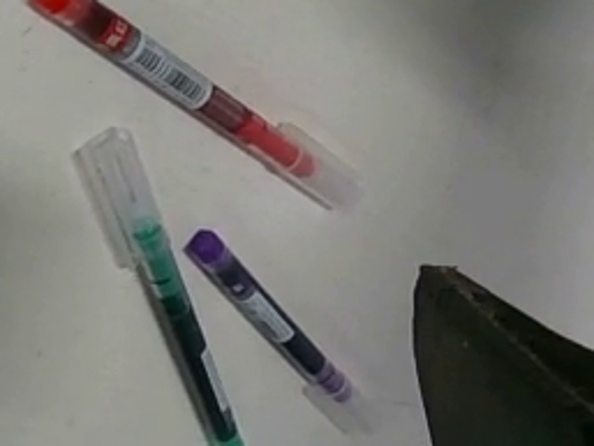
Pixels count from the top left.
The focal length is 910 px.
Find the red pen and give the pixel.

column 190, row 88

